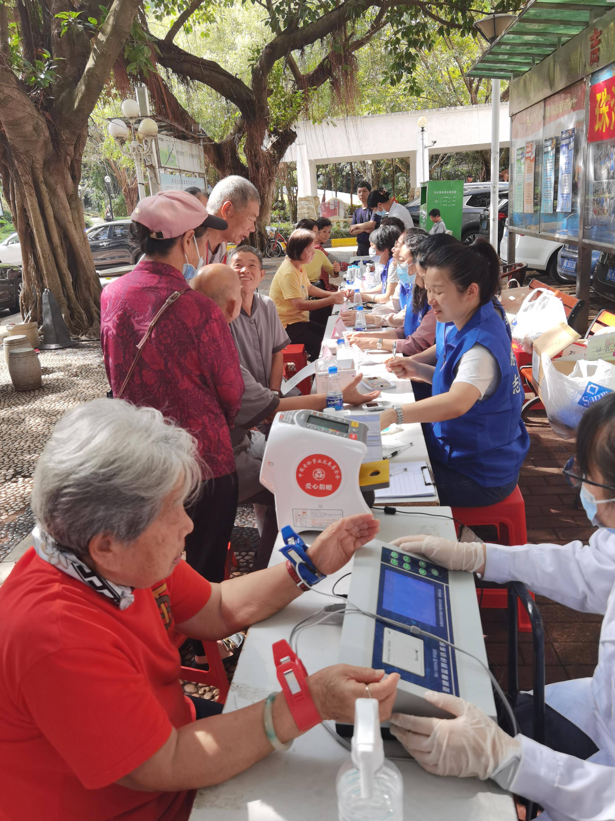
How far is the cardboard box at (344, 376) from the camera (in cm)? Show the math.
Opposite edges: (315, 374), (356, 374)
Real span ≈ 19.9 cm
Apparent span = 356 - 315 = 41 px
Focal length ≈ 620 px
Depth = focal length * real span / apparent span = 620 * 19.9 / 41 = 300.9 cm
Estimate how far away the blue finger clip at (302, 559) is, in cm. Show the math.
Opposite edges: (281, 529), (316, 583)
Real span ≈ 16.3 cm
Apparent span = sqrt((316 - 281)^2 + (583 - 529)^2) = 64 px
Depth = focal length * real span / apparent span = 620 * 16.3 / 64 = 157.9 cm
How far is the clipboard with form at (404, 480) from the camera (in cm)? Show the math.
Opposite edges: (374, 492), (434, 489)
Real span ≈ 21.0 cm
Apparent span = sqrt((434 - 374)^2 + (492 - 489)^2) = 60 px
Depth = focal length * real span / apparent span = 620 * 21.0 / 60 = 217.0 cm
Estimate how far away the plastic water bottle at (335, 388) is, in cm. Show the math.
Opposite edges: (335, 365), (335, 410)
Real span ≈ 18.8 cm
Apparent span = 410 - 365 = 45 px
Depth = focal length * real span / apparent span = 620 * 18.8 / 45 = 259.0 cm
